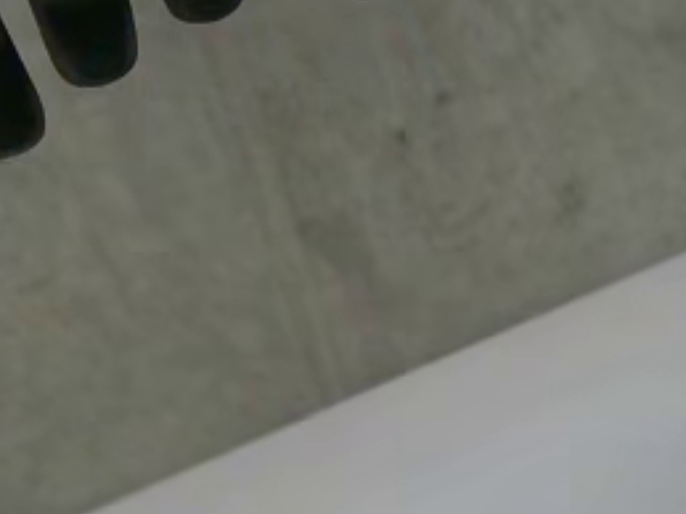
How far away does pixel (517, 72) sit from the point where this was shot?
73.6 centimeters
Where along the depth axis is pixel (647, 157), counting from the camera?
77.7 centimeters
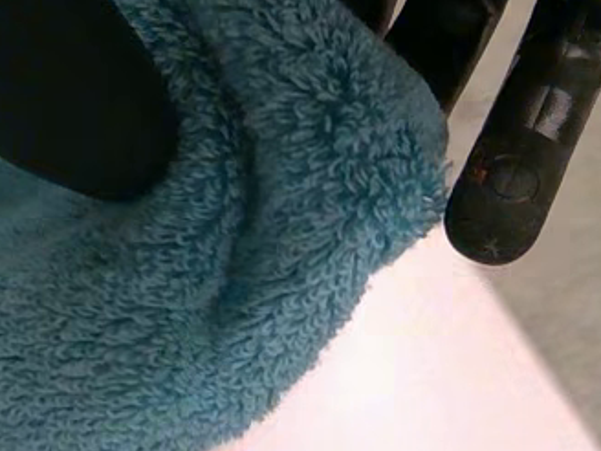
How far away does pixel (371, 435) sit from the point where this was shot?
44.5 centimeters
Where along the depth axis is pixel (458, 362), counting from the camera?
56.0 centimeters
